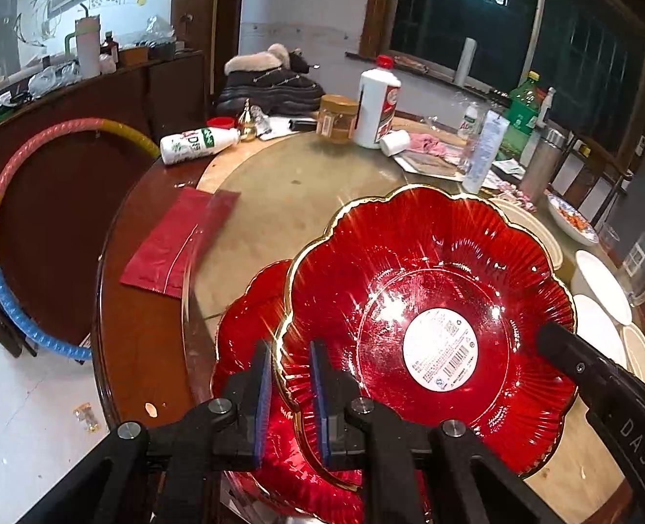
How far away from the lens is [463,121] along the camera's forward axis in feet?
2.849

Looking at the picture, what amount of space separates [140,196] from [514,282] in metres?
0.459

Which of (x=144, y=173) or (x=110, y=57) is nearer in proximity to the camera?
(x=144, y=173)

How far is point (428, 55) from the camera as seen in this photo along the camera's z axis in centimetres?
139.7

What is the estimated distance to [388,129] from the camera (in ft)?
1.772

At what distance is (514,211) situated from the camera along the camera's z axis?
0.408 metres

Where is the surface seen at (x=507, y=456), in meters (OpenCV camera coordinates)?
(0.106, 0.104, 0.116)

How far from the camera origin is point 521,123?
2.114ft

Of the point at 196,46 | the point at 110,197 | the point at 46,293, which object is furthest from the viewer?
the point at 196,46

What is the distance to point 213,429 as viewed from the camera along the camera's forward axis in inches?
2.62

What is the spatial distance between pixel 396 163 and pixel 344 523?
1.820 feet

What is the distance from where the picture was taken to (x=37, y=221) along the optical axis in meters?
0.650

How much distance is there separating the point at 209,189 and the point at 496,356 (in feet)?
1.355

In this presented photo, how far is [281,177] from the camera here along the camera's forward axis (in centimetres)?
44.8

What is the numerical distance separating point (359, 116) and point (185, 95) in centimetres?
114.8

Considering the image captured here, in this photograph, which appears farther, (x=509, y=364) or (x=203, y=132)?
(x=203, y=132)

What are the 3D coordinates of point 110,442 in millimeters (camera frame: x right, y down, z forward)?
(-53, 47, 52)

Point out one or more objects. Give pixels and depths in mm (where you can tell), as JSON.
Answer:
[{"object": "white label", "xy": [427, 321], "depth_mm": 153}, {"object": "hoop", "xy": [3, 223]}, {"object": "red packet", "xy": [178, 243], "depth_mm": 306}]
